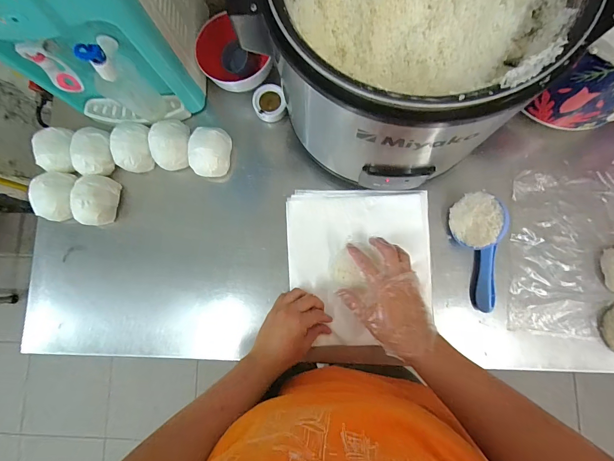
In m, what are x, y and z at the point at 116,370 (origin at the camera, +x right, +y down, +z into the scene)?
(-0.849, 0.627, 1.429)

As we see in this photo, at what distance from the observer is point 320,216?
0.615 metres

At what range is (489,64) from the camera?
399mm

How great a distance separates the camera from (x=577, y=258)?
57.6cm

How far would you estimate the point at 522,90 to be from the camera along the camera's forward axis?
31.8 cm

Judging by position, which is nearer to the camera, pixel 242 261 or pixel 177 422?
pixel 177 422

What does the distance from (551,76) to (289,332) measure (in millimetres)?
454

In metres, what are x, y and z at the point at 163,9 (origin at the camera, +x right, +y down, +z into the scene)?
(-0.225, -0.345, 0.502)

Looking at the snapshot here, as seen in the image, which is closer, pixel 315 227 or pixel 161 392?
pixel 315 227

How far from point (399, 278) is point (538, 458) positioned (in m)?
0.248

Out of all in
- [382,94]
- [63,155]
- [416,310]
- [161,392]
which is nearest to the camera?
[382,94]

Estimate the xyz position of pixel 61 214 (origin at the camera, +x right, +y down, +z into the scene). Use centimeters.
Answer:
(-47.3, -3.0, 61.6)

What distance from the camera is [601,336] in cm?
55.2

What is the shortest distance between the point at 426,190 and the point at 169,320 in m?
0.552

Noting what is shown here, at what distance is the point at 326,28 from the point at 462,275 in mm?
469

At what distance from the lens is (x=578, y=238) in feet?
1.902

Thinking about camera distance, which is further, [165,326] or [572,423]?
[572,423]

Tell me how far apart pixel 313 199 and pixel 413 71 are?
0.905 feet

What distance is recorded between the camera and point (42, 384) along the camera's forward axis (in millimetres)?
1454

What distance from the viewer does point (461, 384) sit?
0.410 meters

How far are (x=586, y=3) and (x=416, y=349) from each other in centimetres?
43.7

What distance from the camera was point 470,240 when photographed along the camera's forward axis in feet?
1.823

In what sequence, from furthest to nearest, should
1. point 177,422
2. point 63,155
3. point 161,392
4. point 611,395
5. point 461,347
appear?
1. point 161,392
2. point 611,395
3. point 63,155
4. point 461,347
5. point 177,422
